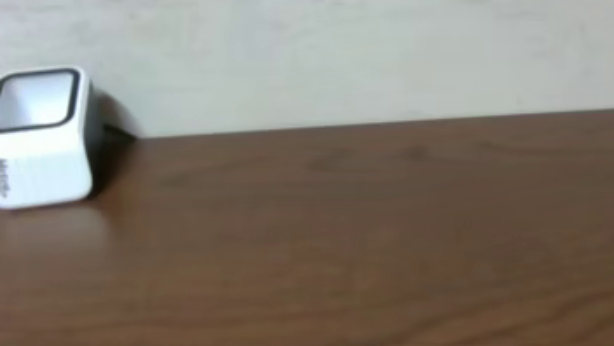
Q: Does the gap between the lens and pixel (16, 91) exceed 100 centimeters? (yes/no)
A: no
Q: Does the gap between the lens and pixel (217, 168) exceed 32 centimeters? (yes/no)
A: yes
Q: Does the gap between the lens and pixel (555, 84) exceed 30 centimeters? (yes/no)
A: yes
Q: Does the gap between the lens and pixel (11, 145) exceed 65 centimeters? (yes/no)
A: no
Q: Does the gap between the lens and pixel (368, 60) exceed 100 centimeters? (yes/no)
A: no
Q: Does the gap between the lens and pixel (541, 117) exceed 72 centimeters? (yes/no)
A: no
